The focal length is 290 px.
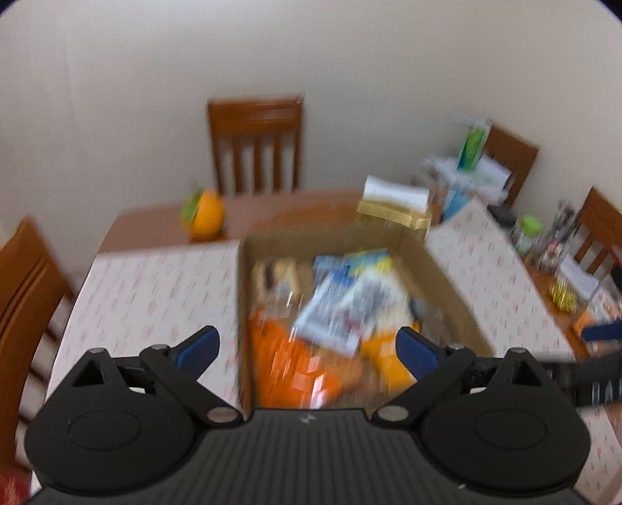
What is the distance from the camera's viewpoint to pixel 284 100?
39.51 inches

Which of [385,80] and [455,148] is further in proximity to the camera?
[455,148]

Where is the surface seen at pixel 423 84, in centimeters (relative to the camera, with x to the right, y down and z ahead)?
(53.7, -82.0, 108.6)

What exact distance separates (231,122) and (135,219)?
2.153 ft

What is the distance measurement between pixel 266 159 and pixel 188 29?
667mm

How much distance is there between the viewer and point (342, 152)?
4.109 ft

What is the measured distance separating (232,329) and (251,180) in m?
0.962

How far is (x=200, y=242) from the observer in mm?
480

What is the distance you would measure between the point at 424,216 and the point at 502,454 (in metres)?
0.477

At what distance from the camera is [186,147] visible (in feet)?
3.558

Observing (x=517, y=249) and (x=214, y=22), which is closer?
(x=517, y=249)

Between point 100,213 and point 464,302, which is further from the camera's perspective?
point 100,213

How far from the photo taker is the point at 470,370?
8.1 centimetres

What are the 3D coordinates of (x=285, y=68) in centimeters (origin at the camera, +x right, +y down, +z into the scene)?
(-9.0, -76.4, 96.7)

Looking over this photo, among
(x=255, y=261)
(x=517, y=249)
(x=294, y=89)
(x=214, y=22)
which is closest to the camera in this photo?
(x=255, y=261)

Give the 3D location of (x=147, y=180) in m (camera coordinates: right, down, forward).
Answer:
(-0.724, -0.366, 1.131)

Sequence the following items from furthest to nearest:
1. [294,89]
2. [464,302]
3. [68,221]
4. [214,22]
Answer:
[68,221]
[294,89]
[214,22]
[464,302]

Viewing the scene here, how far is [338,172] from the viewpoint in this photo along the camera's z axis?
131.6cm

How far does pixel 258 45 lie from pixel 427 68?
75.9 cm

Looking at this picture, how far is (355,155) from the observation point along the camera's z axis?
1.275 m

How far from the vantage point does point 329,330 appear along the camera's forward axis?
0.308m

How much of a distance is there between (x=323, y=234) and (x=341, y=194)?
268mm

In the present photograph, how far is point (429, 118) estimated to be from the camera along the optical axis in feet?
3.940
